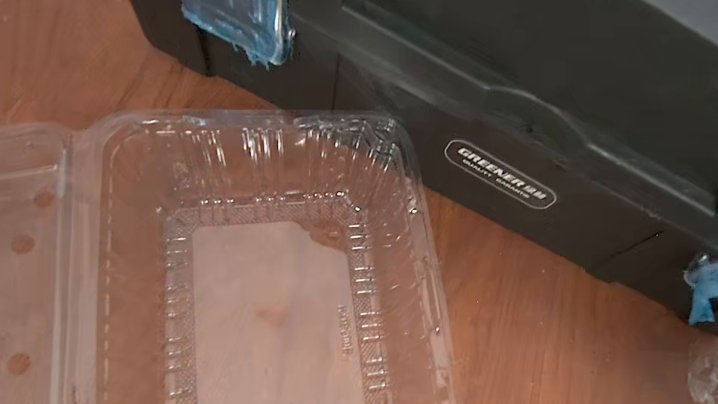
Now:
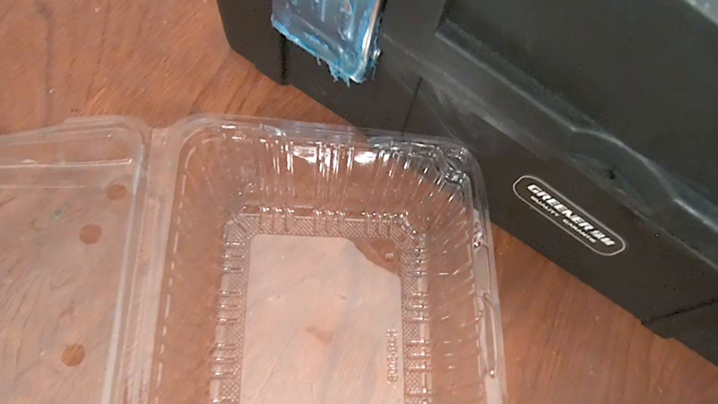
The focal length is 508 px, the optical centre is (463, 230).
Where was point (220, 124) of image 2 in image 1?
[140, 120]
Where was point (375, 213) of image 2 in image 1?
[316, 194]
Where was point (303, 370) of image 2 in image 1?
[257, 353]
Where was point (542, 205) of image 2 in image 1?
[474, 167]
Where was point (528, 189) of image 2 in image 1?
[458, 153]
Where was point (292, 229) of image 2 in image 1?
[233, 218]
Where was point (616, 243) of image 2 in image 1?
[547, 196]
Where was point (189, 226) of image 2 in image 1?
[127, 227]
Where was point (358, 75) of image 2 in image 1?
[276, 58]
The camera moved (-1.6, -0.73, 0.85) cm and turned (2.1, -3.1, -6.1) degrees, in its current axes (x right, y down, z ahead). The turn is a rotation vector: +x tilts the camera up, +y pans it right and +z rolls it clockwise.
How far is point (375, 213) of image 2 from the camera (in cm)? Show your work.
Same point in image 1: (316, 194)
Lens distortion: small
Corrected for the turn = (316, 194) rotated by (-2.1, 3.1, 6.1) degrees = (349, 199)
Shift in x = 349 - 375 = -26 px
Pixels from centre = 349 - 463 = -114 px
Depth = (focal length * move right - pixels from centre * move ahead) / shift = (508 * (-1.6) - (-114) * 0.85) / (-26) = (-812.8 - (-96.9)) / (-26) = -715.9 / (-26) = 27.5 cm
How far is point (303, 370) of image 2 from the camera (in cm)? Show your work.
Same point in image 1: (257, 353)
Lens distortion: small, but non-square pixels can throw off triangulation
Estimated depth: about 23.3 cm
